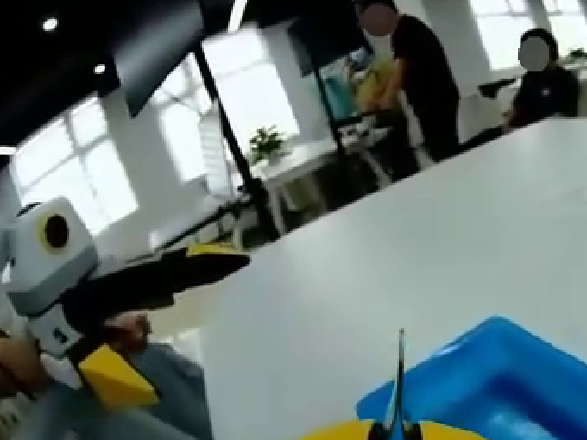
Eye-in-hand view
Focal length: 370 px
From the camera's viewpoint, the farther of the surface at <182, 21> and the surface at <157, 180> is the surface at <157, 180>.
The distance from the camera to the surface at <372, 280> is 18.4 inches.
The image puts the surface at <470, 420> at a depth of 8.0 inches.
